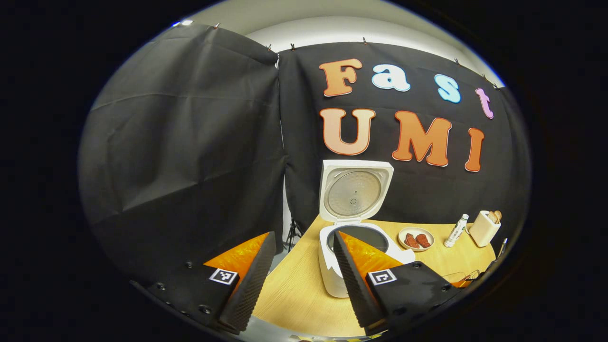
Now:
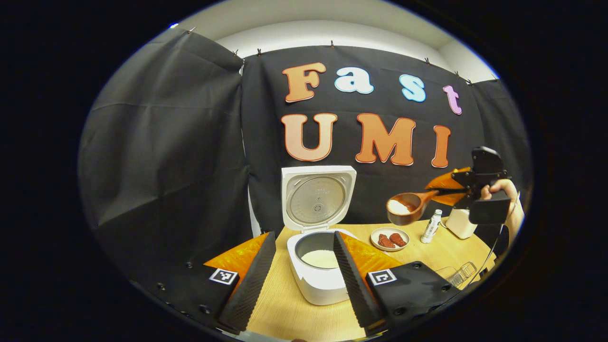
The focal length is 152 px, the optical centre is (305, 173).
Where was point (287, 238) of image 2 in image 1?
[319, 228]
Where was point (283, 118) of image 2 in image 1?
[322, 112]
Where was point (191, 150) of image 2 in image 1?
[231, 139]
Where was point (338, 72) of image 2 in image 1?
[374, 69]
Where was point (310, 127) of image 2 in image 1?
[348, 121]
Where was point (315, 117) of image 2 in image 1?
[354, 112]
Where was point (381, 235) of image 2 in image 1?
[408, 235]
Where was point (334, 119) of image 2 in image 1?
[372, 115]
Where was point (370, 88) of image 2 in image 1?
[407, 86]
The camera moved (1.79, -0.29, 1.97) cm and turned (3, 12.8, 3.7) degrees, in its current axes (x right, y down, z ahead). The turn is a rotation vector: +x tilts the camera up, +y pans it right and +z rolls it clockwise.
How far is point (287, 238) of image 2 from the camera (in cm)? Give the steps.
Match in image 1: (319, 228)
Lens distortion: too large to triangulate
Estimated depth ≈ 66.8 cm
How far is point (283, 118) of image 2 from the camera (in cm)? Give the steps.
Match in image 1: (322, 112)
Lens distortion: too large to triangulate
Estimated depth ≈ 83.9 cm
